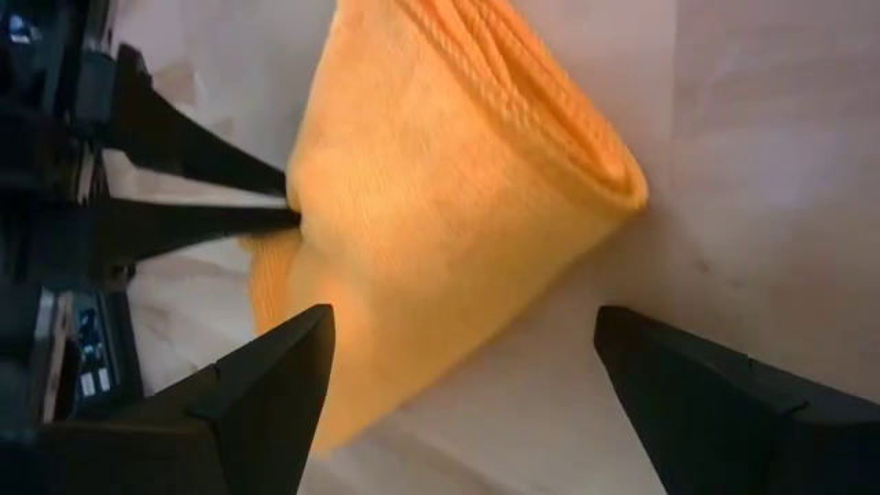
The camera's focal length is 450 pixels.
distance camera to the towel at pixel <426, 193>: 5 inches.
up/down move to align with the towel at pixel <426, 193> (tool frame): Up: 1 inch.
